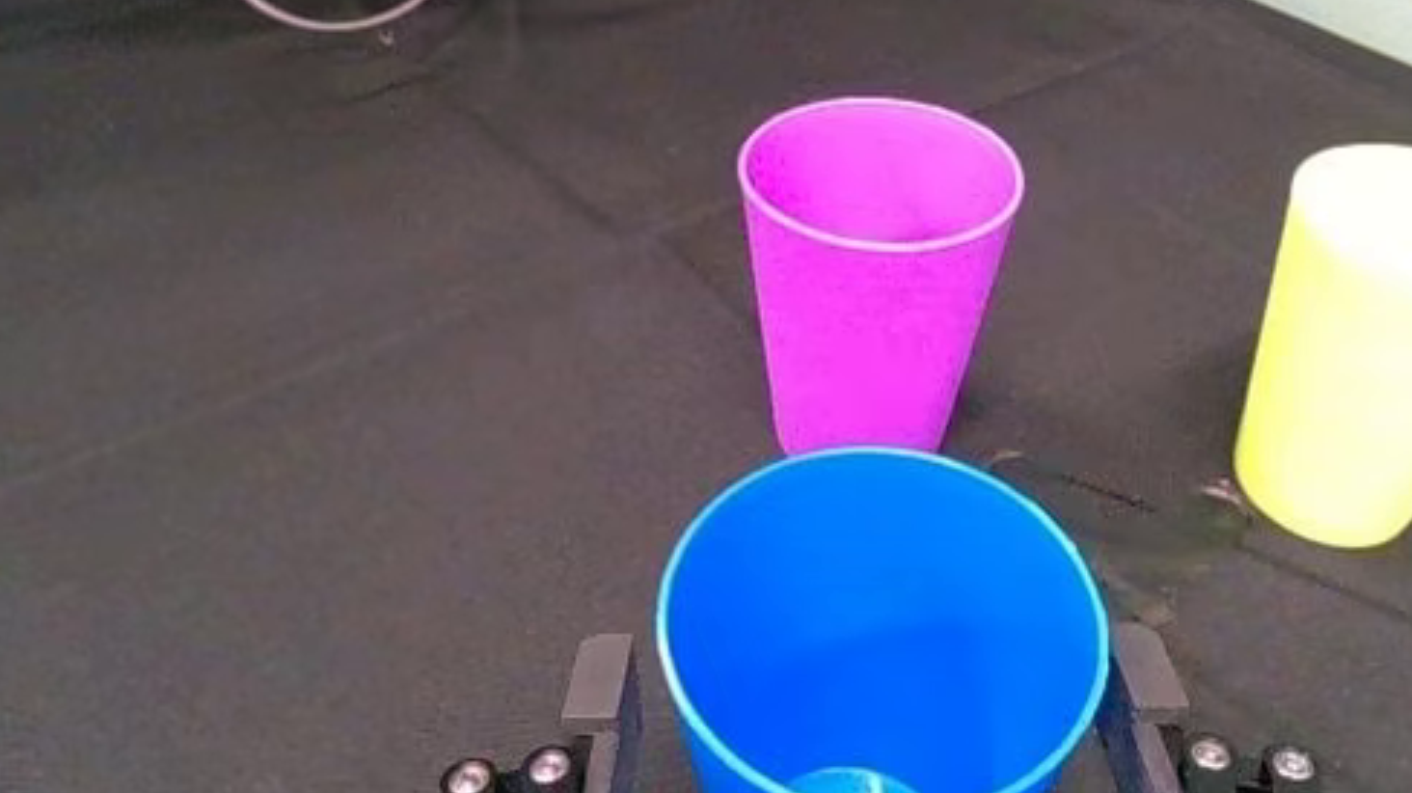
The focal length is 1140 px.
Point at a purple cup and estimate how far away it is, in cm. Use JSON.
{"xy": [883, 201], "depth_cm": 29.2}
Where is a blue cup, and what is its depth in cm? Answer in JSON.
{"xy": [883, 626], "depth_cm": 18.9}
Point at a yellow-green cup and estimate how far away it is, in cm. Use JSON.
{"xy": [1372, 351], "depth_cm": 23.5}
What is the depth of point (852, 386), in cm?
26.1
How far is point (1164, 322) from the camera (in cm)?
34.6
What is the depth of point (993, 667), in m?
0.182
